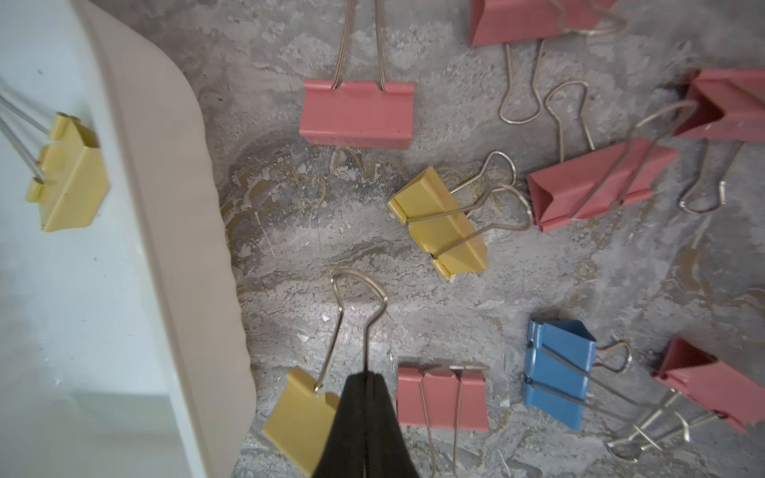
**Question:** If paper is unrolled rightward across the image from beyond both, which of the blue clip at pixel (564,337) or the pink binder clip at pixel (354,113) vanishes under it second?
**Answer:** the blue clip

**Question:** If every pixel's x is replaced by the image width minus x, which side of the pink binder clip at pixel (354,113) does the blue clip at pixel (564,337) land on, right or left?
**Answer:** left

